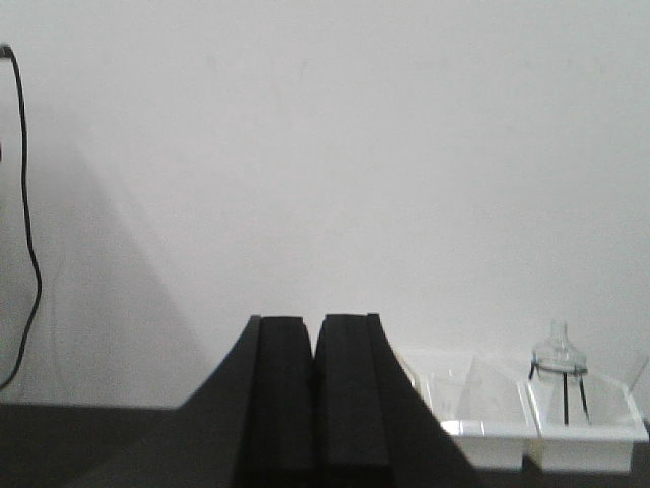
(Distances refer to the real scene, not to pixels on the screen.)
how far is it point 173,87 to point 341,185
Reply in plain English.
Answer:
approx 0.355 meters
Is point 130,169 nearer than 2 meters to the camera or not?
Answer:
Yes
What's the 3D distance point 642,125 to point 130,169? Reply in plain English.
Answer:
It's about 0.960 meters.
